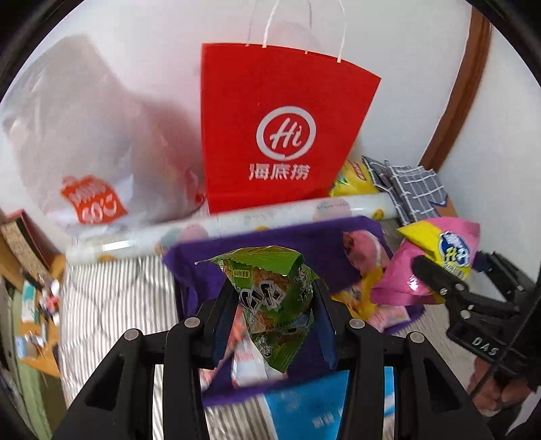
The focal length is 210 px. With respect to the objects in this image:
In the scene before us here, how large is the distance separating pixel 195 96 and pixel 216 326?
13.54 inches

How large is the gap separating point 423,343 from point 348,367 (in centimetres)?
3.2

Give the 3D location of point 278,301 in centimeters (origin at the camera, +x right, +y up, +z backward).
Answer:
(0.2, -3.2, -9.2)

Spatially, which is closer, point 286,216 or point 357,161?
point 286,216

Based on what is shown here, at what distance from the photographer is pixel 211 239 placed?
0.919 ft

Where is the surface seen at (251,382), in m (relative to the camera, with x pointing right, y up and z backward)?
(-0.026, -0.170, -0.188)

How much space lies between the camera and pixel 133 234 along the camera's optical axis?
9.85 inches

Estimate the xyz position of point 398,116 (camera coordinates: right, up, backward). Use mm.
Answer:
(325, 299, -416)

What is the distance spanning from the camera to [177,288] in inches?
9.04

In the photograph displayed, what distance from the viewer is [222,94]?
0.19 metres

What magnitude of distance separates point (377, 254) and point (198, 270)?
0.27 metres

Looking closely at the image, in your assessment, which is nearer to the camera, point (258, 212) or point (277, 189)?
point (258, 212)

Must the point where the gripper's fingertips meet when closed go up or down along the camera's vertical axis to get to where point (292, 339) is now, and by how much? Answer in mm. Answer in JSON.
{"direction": "down", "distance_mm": 26}

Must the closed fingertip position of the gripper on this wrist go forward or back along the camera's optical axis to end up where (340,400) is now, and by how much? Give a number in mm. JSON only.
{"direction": "forward", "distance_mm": 21}

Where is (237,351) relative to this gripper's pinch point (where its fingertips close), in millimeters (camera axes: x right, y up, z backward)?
(-42, -101, -75)

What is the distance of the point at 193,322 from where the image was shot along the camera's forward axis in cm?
7.6

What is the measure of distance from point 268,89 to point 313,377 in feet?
1.08

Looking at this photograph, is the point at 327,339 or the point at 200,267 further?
the point at 200,267

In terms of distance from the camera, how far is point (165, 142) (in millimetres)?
263

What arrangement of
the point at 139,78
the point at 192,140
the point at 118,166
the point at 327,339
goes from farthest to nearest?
the point at 192,140, the point at 139,78, the point at 118,166, the point at 327,339

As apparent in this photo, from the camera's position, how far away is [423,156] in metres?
0.55

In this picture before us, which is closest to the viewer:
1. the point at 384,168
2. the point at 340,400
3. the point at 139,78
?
the point at 340,400

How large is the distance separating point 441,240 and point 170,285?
32.1 cm

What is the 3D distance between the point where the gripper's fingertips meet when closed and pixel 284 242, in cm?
19.2

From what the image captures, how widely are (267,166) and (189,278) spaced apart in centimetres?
19.2

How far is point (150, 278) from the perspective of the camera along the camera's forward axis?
0.26 m

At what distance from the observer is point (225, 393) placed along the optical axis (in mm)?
165
